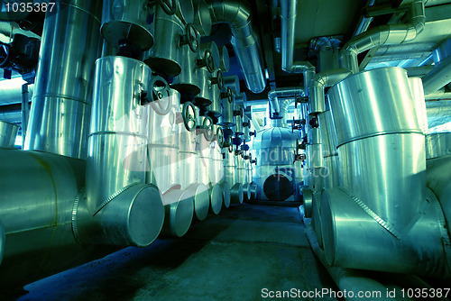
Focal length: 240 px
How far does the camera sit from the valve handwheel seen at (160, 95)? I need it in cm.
171.0
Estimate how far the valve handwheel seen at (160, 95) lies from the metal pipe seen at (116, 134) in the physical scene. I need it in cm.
42.8
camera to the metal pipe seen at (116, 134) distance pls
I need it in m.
1.458
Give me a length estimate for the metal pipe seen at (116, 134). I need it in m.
0.933
